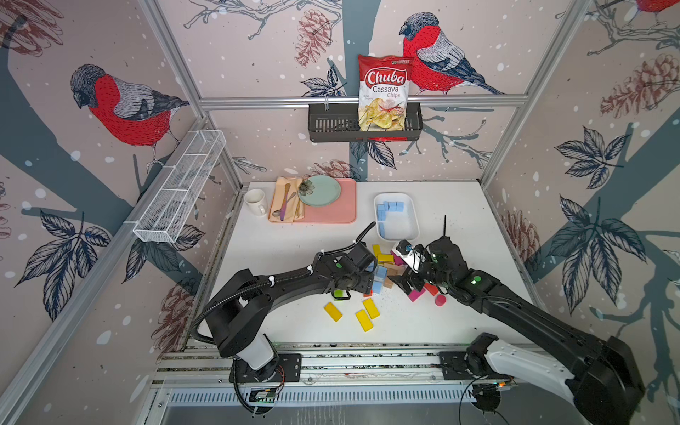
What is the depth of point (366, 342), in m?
0.809
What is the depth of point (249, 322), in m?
0.426
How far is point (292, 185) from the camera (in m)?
1.211
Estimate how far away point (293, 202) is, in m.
1.141
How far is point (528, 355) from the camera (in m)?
0.560
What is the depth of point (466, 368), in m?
0.732
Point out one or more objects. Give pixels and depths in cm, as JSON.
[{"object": "purple handled spoon", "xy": [287, 185], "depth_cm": 121.1}, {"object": "yellow block", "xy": [336, 315], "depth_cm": 83.9}, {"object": "yellow block", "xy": [366, 323], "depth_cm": 82.6}, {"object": "yellow block", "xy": [372, 310], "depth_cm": 85.0}]
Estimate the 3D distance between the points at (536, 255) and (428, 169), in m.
0.541
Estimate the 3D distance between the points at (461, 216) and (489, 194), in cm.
25.5
